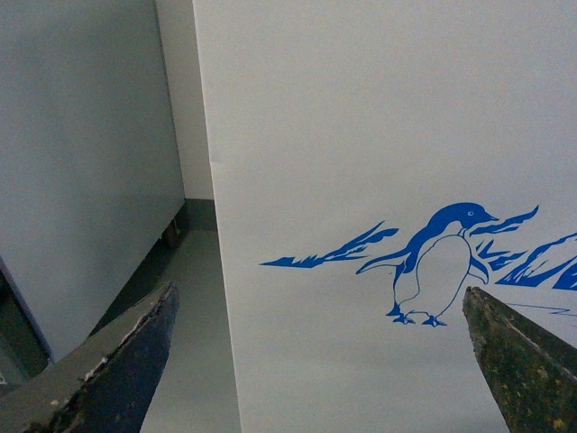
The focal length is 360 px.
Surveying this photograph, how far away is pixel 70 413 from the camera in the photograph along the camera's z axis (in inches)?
2.30

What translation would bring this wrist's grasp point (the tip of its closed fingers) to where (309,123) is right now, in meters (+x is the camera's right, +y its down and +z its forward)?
(0.006, -0.089, 0.146)

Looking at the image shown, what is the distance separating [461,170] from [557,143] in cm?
6.2

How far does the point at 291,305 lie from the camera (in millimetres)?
342

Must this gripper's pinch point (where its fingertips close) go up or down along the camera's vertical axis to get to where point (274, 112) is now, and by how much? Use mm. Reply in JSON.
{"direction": "up", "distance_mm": 96}

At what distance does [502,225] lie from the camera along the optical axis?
0.27m

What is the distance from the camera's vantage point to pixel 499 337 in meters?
0.09

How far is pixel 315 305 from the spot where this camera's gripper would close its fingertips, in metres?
0.24

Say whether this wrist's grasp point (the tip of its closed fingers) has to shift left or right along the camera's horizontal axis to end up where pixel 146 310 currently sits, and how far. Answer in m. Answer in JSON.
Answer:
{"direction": "left", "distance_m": 0.042}

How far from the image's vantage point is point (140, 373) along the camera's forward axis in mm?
80

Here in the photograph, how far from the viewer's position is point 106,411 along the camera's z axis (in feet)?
0.22

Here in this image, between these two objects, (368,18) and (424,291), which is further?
(424,291)

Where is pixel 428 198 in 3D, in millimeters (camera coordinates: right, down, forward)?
(105, -18, 267)

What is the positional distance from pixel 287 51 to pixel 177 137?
0.74 m

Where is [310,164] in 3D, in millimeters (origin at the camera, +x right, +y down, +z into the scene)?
(16, -42, 264)

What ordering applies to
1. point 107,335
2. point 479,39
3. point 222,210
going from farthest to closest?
point 222,210 → point 479,39 → point 107,335

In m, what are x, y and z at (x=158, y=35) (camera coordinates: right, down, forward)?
(-0.288, -0.413, 0.792)

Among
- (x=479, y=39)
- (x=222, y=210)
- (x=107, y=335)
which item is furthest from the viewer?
(x=222, y=210)

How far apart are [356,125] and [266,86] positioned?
0.07 metres

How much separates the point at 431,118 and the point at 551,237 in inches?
5.48

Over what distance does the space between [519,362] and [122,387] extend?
8.6 centimetres

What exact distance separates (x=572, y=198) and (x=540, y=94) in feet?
0.28

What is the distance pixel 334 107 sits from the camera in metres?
0.24

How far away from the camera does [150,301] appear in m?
0.09

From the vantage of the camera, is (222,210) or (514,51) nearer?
(514,51)

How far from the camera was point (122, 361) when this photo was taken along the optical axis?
72mm
